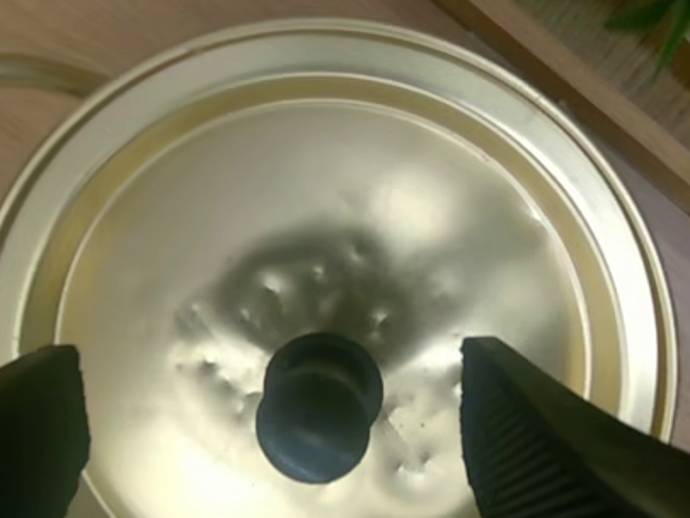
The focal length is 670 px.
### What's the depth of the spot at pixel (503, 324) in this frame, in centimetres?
16.2 centimetres.

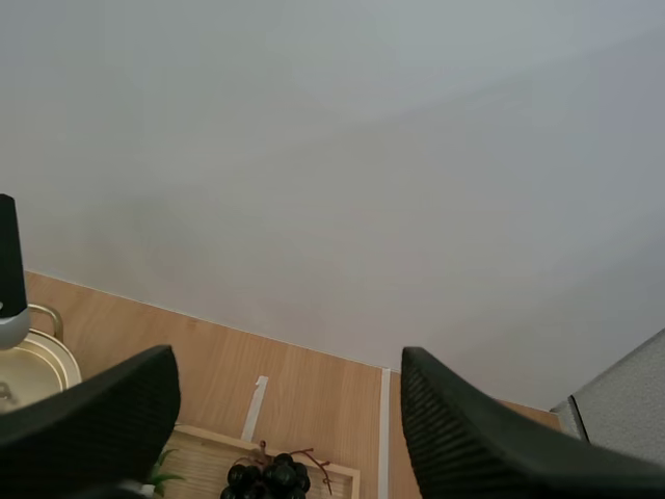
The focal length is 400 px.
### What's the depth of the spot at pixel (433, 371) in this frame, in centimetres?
9.5 centimetres.

